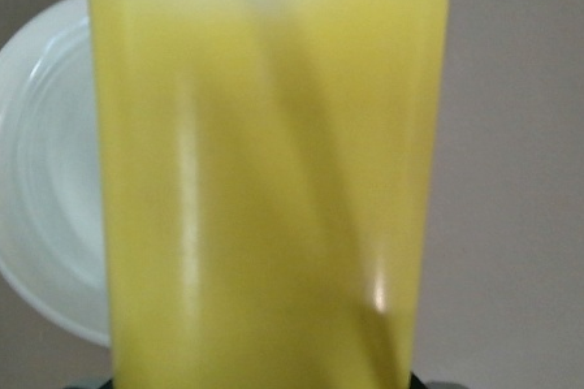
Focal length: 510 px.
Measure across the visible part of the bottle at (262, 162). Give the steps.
Real size ≈ 5.6 cm
Endpoints: (100, 162), (431, 162)
Size in the image = 431 - 100 = 331 px
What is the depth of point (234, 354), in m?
0.081
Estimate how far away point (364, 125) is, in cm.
7.6
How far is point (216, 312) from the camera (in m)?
0.080
